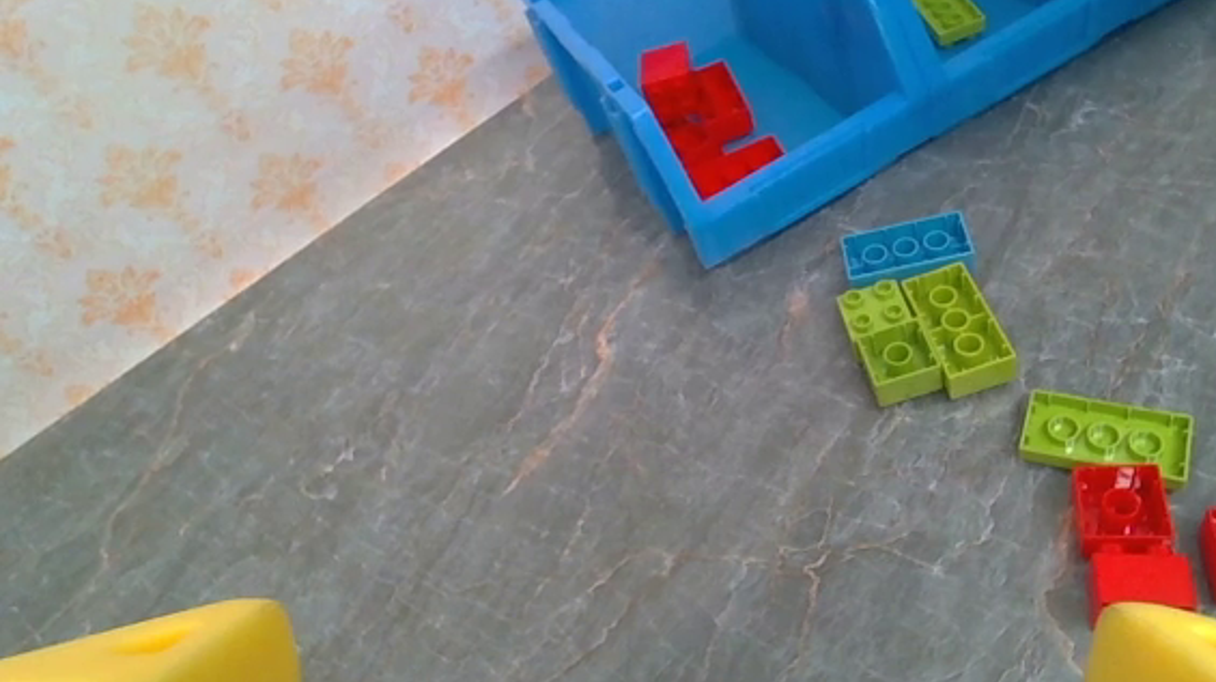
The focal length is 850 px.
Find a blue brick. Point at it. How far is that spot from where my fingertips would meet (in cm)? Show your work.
Where the fingertips would meet: at (688, 640), depth ≈ 9.4 cm
Blue brick: at (900, 250), depth ≈ 44.6 cm
Ahead = object depth − fingertip depth = 44.6 − 9.4 = 35.2 cm
Right of the fingertips ≈ 11.6 cm
Down from the fingertips ≈ -7.5 cm
Total distance = √(ahead² + right² + down²) = √(35.2² + 11.6² + (-7.5)²) = 37.8 cm
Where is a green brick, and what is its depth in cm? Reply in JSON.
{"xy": [1068, 431], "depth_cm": 36.8}
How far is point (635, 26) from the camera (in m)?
0.606
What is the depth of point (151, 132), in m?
0.569
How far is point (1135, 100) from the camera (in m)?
0.487
